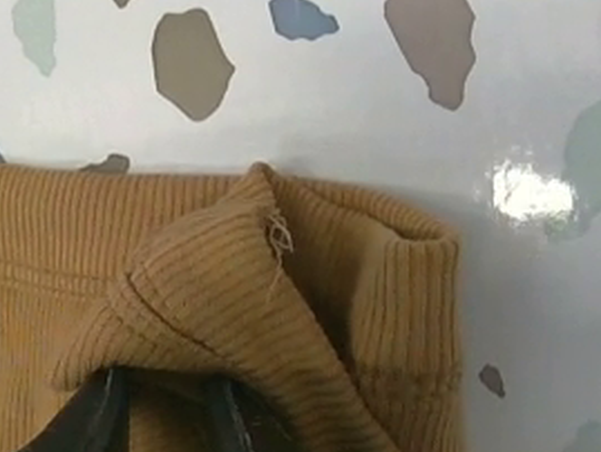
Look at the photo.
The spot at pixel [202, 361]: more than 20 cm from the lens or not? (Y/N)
N
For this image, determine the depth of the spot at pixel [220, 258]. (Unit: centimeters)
13.0
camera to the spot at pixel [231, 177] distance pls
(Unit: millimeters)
149
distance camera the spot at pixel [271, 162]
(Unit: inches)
5.8
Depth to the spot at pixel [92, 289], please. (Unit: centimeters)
15.4
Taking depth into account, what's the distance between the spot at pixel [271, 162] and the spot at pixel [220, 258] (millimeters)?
24
